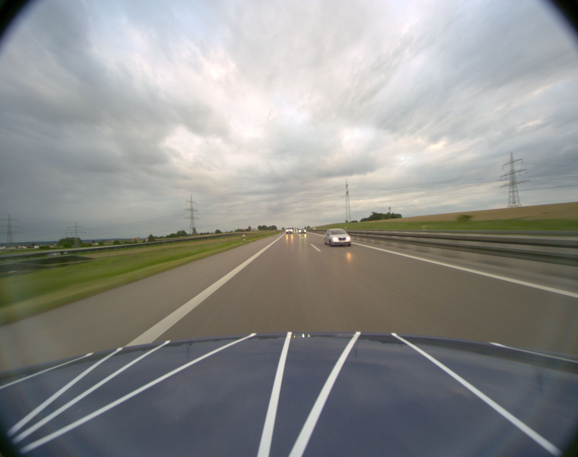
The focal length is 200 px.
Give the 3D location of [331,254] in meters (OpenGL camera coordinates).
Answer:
(2.54, -1.41, -12.36)

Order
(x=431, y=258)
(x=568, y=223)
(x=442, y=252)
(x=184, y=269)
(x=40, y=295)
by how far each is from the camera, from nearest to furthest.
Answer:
(x=40, y=295), (x=184, y=269), (x=431, y=258), (x=442, y=252), (x=568, y=223)

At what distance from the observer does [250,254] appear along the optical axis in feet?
43.8

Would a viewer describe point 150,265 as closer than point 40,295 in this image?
No

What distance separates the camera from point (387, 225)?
59140 millimetres

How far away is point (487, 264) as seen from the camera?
7.87 meters

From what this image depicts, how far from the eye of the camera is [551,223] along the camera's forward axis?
2292cm

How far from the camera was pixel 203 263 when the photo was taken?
1048 centimetres

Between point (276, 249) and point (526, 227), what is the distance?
1159 inches

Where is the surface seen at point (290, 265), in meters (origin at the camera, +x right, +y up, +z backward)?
(0.04, -1.56, -9.06)

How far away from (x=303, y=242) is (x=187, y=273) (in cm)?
1581

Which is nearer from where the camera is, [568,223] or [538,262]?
[538,262]

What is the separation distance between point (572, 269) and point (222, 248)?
18.0m

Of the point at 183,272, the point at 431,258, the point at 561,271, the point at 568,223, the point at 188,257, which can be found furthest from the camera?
the point at 568,223

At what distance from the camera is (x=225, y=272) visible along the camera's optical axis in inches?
317

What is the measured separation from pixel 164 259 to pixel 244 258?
465cm

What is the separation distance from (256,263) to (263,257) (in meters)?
2.05

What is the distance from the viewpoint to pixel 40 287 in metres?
6.08

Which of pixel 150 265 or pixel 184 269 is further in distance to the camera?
pixel 150 265

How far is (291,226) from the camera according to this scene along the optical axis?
65.0 m

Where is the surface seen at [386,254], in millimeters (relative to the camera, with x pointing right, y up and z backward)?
(5495, -1330, -11598)

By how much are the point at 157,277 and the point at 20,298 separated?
317 cm

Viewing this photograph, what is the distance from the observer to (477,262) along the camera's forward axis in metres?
8.19
